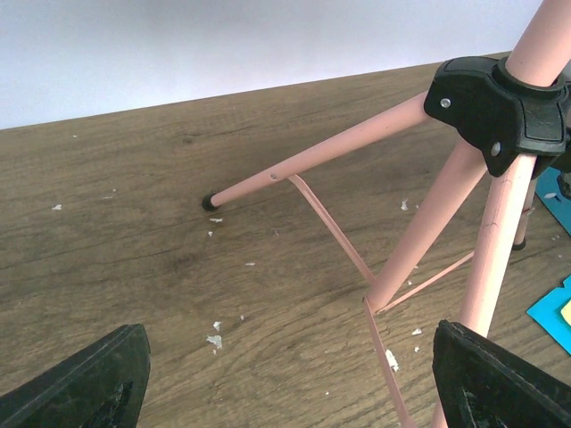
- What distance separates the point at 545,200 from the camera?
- 45.9 centimeters
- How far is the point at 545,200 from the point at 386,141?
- 22.3 centimeters
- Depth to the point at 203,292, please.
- 35.4 centimeters
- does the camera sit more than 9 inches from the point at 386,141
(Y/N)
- Y
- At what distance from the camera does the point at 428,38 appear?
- 61.9 centimeters
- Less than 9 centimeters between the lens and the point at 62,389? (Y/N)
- Y
